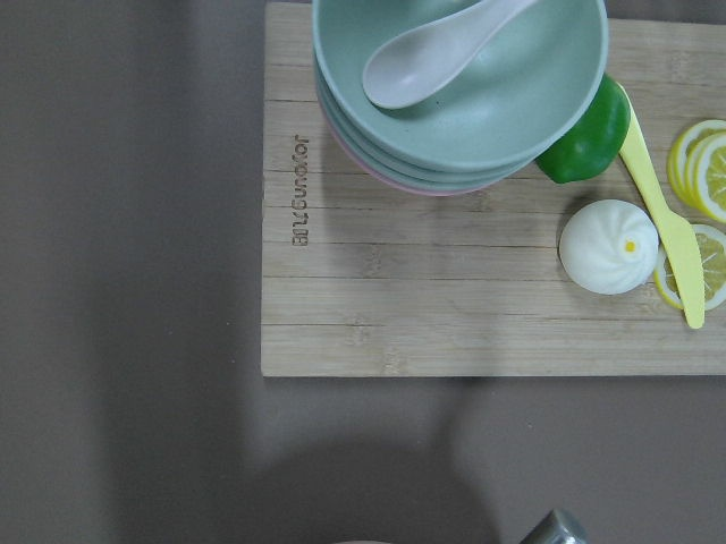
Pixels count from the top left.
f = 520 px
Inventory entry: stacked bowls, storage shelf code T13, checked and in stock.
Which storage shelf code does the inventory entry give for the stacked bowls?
The shelf code for the stacked bowls is T13.

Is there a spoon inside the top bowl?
Yes, there is.

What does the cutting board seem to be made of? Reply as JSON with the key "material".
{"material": "bamboo or wood"}

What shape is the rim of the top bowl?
Round

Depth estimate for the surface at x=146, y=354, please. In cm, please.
34.5 centimetres

